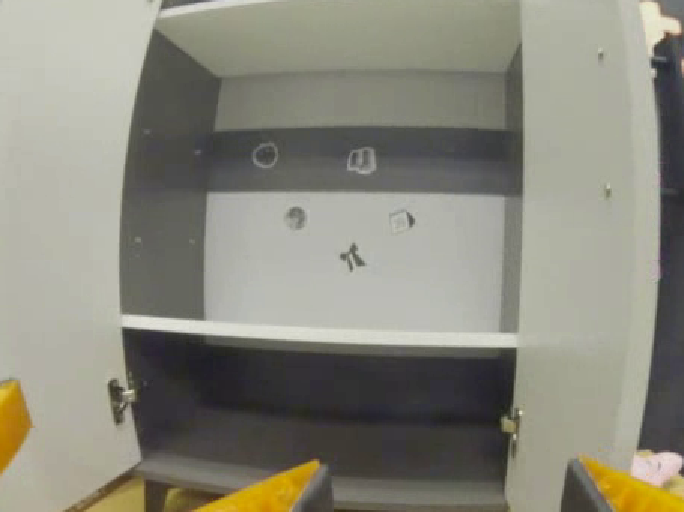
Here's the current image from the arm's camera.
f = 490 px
Question: Which object, point (611, 161) or point (275, 200), has more distance to the camera?
Answer: Point (275, 200) is more distant.

Question: Tell me the distance from the viewpoint to point (360, 340). [centimeters]
Answer: It's 47.4 centimetres away.

Question: Could you figure out which of point (457, 367) and point (95, 380) is farther away?
Answer: Point (457, 367) sits farther back.

Question: Give an estimate of the distance between point (472, 227) and point (457, 367). [centimeters]
Answer: approx 24.8 centimetres

Question: What distance separates point (472, 227) from the camera, in centimeters?
Answer: Its depth is about 72.7 centimetres.

